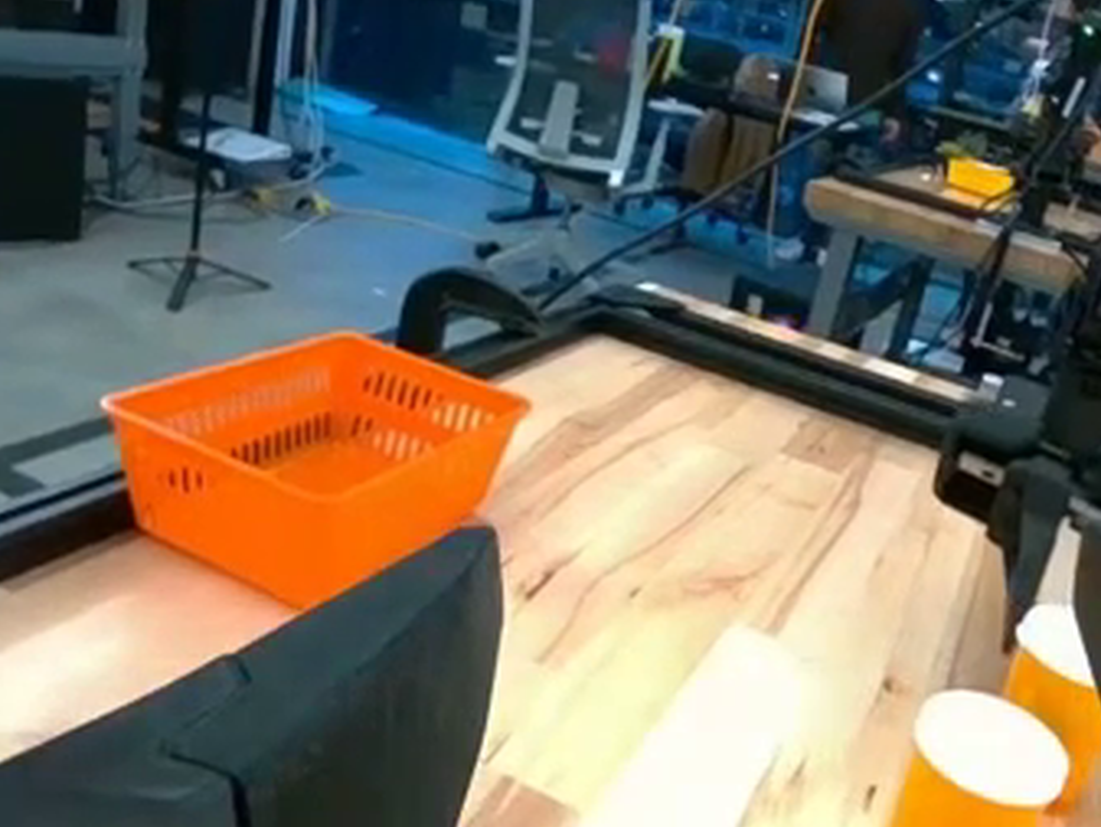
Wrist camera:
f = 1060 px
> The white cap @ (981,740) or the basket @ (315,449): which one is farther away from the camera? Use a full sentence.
Of the white cap @ (981,740) and the basket @ (315,449), the one sitting further away is the basket.
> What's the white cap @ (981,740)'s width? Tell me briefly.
The white cap @ (981,740) is approximately 4.5 centimeters in width.
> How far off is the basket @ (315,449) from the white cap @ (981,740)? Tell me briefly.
Straight-line distance, the white cap @ (981,740) to the basket @ (315,449): 34.0 centimeters.
